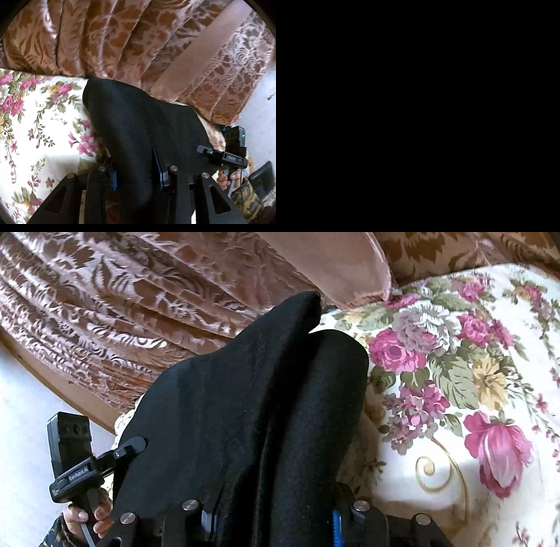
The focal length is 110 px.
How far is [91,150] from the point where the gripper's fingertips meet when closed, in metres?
0.082

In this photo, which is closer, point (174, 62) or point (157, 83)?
point (174, 62)

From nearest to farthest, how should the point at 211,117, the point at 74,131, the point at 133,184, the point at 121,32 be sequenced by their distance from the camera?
the point at 133,184
the point at 74,131
the point at 121,32
the point at 211,117

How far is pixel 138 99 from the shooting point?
152 mm

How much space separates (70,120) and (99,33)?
0.198 m

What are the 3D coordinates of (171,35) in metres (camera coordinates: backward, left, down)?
(-0.187, -0.083, -0.208)

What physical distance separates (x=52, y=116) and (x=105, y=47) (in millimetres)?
198

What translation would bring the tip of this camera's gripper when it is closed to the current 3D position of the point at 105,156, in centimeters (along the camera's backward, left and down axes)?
(-3.7, 5.4, 2.8)

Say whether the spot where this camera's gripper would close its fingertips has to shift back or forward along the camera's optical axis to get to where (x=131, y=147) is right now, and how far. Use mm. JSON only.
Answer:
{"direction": "back", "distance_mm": 30}

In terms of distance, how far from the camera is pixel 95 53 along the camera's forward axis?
0.215m

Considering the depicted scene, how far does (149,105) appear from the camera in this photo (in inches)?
6.53

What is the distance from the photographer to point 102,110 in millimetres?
113

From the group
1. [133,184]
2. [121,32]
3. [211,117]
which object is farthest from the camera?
[211,117]

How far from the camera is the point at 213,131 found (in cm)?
63.5

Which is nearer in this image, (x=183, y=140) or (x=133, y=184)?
(x=133, y=184)

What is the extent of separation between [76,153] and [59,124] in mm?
59

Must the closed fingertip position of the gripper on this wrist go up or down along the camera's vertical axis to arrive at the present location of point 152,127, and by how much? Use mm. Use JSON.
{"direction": "up", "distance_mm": 25}

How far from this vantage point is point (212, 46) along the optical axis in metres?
0.204

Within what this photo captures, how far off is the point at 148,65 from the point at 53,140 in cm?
28.4

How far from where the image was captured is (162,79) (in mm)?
345

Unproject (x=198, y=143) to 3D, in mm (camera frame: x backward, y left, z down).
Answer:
(-230, -153, 59)

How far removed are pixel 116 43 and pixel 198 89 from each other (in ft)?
1.548

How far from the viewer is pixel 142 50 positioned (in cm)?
23.7

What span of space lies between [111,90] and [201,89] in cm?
52.8

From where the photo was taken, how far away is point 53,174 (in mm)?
101

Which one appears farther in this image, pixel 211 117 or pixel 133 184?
pixel 211 117

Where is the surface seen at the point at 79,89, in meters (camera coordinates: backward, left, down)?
(-0.219, 0.139, -0.073)
